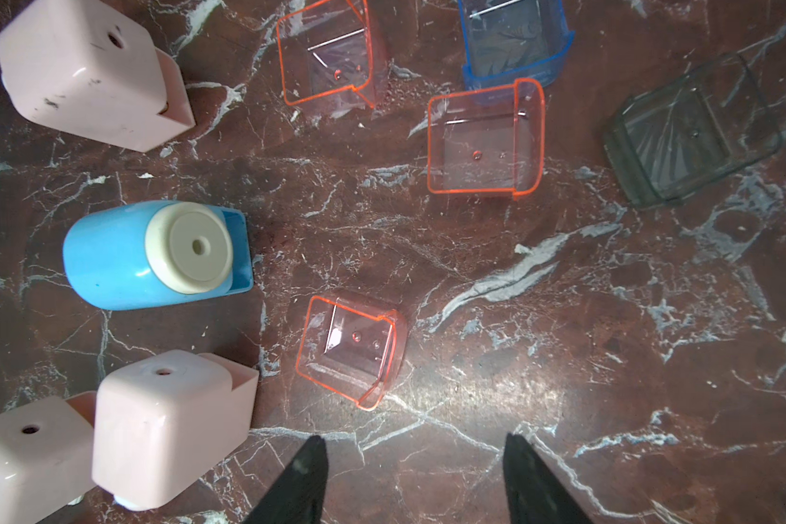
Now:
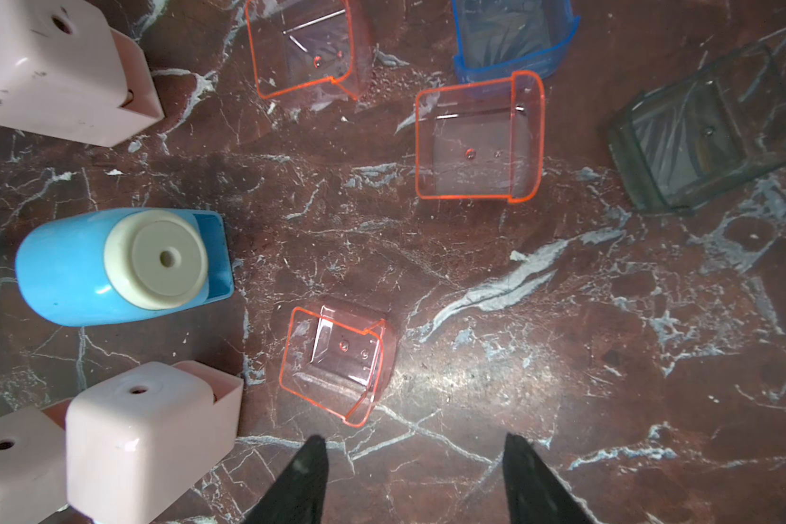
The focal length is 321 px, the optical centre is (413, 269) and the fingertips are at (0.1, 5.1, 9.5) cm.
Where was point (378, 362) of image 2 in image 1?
[389, 352]
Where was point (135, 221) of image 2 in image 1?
[173, 211]
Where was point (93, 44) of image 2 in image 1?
[140, 58]
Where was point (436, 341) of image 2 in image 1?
[445, 331]
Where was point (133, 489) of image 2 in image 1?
[157, 465]
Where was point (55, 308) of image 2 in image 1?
[96, 289]
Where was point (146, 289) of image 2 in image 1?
[180, 273]
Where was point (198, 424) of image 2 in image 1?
[217, 409]
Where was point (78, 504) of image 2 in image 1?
[102, 481]
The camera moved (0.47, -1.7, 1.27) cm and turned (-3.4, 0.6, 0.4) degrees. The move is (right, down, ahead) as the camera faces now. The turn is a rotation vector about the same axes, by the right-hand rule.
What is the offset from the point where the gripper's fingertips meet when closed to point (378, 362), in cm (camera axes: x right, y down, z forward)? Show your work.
Same point in image 1: (389, 352)
Lens distortion: small
With the camera's turn undone = (389, 352) rotated by (3.4, -0.6, -0.4) degrees = (386, 332)
Disparity in y = 332 - 362 = -30 px
Pixels from centre = 332 - 269 = 63 px
Depth = (focal length * move down - pixels from centre * move ahead) / disparity = (321 * (-1.7) - 63 * 1.27) / (-30) = (-545.7 - 80.01) / (-30) = -625.71 / (-30) = 20.9 cm
Right of the camera ~ -2.3 cm
Down from the camera ~ 5.7 cm
Offset = (right, down, depth) - fingertips = (-2.3, 5.7, 20.9) - (0.1, 5.1, 9.5) = (-2.4, 0.6, 11.4) cm
Between the fingers? no
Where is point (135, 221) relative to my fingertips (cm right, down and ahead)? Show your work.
Same point in image 1: (173, 211)
Lens distortion: small
With the camera's turn undone = (173, 211) rotated by (3.4, -0.6, -0.4) degrees = (164, 192)
Disparity in x = 164 - 135 = 29 px
Pixels from centre = 164 - 413 = -249 px
Depth = (focal length * move right - pixels from centre * move ahead) / disparity = (321 * 0.47 - (-249) * 1.27) / 29 = (150.87 - (-316.23)) / 29 = 467.1 / 29 = 16.1 cm
Right of the camera ~ -14.0 cm
Down from the camera ~ -2.2 cm
Offset = (right, down, depth) - fingertips = (-14.0, -2.2, 16.1) - (0.1, 5.1, 9.5) = (-14.1, -7.3, 6.6) cm
Between the fingers? no
